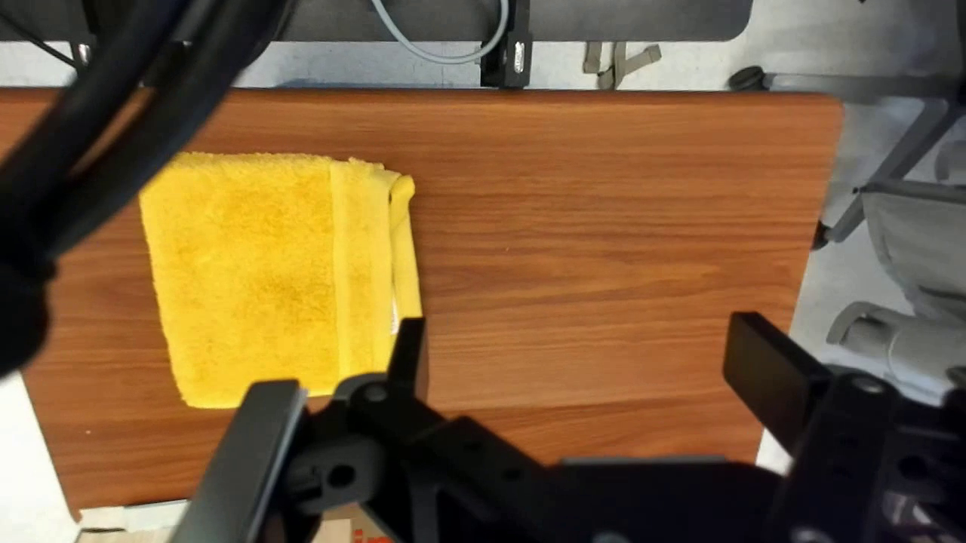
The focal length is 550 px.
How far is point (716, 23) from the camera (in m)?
0.374
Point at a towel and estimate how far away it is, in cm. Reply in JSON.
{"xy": [249, 280], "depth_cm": 34.8}
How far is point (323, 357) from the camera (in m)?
0.378
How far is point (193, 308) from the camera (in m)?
0.352
